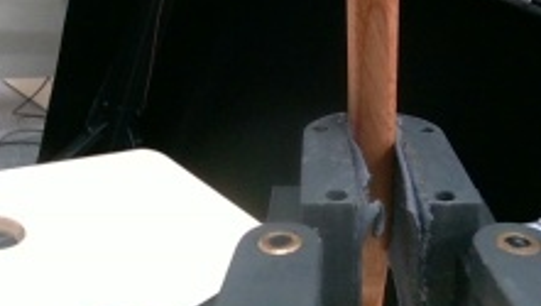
Out of the point at x=42, y=25 and the point at x=436, y=77, which one is the farther away?
[a] the point at x=436, y=77
[b] the point at x=42, y=25

b

Is the camera closer to the point at x=294, y=253 than to the point at x=62, y=96?
[a] Yes
[b] No

a

Work out how far the point at x=410, y=20 is from the camera's viewpoint.
[a] 1788mm
[b] 4218mm
[c] 1164mm
[d] 2746mm

c

Tell me the distance from the viewpoint to the point at x=412, y=86.
[a] 4211mm
[b] 1810mm
[c] 2761mm
[d] 1186mm

d

Report the depth value at the point at x=179, y=52.
[a] 3035mm
[b] 777mm
[c] 1536mm

c

